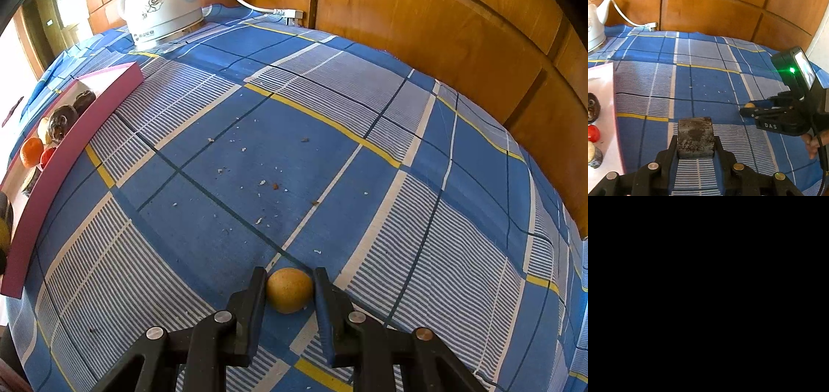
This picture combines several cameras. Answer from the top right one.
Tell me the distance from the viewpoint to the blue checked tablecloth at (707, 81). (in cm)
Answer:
Looks like 30.2 cm.
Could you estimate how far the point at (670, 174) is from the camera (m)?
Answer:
It's 0.068 m away.
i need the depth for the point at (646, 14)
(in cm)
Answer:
About 39.9 cm.
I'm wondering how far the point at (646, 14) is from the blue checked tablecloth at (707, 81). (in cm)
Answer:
Straight line: 36.0 cm.
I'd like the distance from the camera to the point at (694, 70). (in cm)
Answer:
It's 31.7 cm away.
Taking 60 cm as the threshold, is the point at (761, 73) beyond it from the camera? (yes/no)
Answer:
No.
